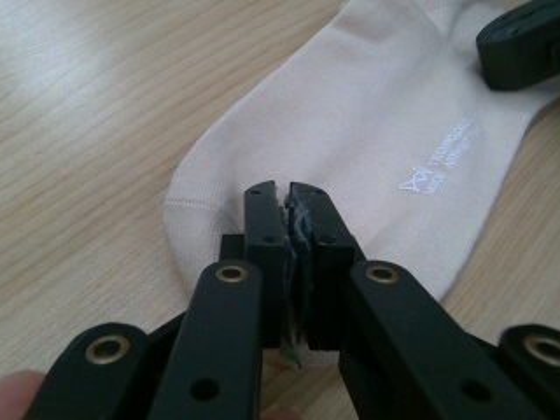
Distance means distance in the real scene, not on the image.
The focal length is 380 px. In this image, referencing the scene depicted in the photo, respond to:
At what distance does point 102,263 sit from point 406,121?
117 millimetres

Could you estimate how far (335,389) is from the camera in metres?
0.096

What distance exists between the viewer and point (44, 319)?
0.096 meters

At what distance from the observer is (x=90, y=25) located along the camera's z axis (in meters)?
0.161

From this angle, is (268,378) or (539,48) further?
(539,48)

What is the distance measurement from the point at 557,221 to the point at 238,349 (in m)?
0.127

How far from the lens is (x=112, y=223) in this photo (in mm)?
113

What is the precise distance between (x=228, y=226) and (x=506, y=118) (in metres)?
0.121

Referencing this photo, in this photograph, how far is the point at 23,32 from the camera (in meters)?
0.154

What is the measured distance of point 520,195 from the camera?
0.452 feet

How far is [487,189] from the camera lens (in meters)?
0.135

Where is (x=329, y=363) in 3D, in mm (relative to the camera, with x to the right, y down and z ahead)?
(12, 39, 97)

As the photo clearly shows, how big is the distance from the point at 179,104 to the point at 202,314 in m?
0.103

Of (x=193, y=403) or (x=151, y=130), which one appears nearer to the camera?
(x=193, y=403)

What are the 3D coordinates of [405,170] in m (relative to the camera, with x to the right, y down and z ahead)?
(0.042, -0.013, 0.134)

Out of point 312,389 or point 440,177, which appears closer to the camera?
point 312,389

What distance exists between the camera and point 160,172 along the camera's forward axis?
4.91 inches
